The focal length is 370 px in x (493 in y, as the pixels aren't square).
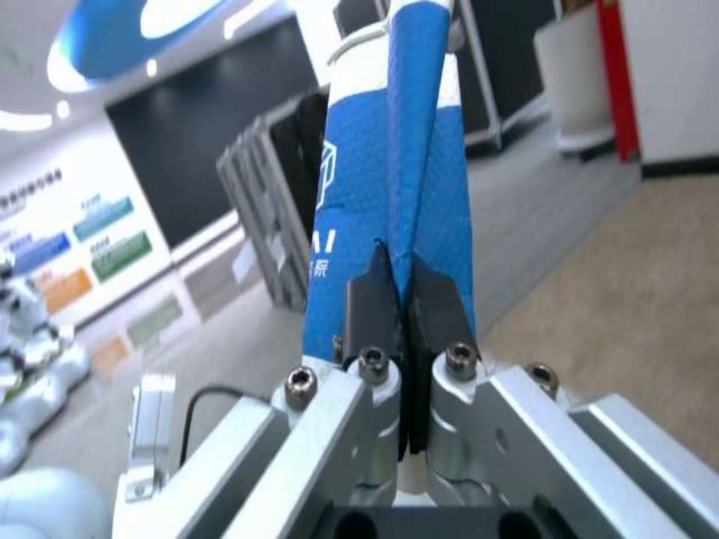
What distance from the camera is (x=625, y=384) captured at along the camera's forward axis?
0.644 metres

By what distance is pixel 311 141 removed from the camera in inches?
58.69

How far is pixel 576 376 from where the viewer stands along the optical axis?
0.710m
